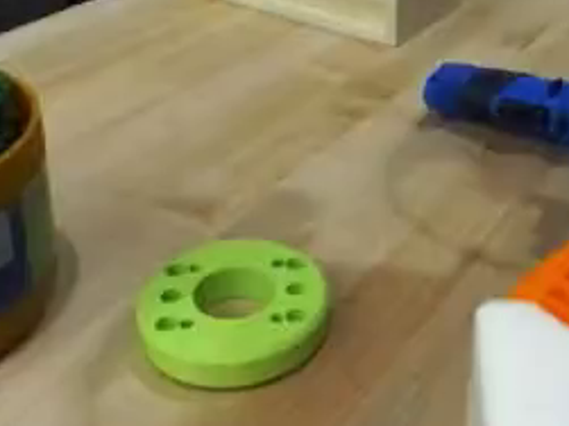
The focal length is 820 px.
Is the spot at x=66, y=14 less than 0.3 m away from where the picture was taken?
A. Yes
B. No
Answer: B. No
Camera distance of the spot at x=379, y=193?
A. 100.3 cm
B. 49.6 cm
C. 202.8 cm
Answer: B. 49.6 cm
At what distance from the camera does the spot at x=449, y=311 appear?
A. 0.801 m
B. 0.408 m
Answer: B. 0.408 m
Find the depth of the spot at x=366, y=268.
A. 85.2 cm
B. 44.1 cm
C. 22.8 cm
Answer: B. 44.1 cm
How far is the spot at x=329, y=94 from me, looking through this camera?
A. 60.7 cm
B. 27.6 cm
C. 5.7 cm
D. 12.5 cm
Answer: A. 60.7 cm
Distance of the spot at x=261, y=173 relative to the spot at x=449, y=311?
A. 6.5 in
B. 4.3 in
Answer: A. 6.5 in
